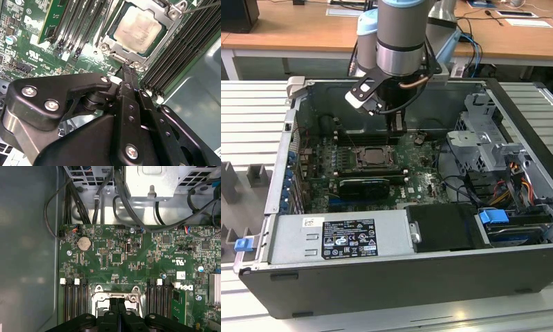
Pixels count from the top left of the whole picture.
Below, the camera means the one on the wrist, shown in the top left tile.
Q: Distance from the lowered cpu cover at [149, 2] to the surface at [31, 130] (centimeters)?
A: 15
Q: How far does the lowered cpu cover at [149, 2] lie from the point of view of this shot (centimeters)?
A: 16
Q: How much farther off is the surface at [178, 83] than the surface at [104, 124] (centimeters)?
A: 13
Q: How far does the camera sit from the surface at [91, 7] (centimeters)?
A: 16
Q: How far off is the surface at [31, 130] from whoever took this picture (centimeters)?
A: 7
